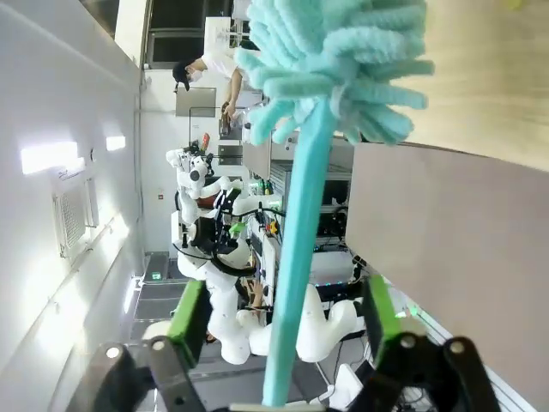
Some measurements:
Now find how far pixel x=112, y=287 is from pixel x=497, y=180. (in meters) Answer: That's roughly 4.713 m.
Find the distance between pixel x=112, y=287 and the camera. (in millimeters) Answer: Maybe 4076 mm.
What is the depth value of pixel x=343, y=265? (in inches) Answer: Somewhere near 104.3 in.
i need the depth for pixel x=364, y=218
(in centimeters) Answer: Approximately 97.3 cm.
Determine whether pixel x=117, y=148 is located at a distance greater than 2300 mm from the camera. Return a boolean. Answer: true
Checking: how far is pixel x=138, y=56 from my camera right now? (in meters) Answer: Maybe 4.716 m.
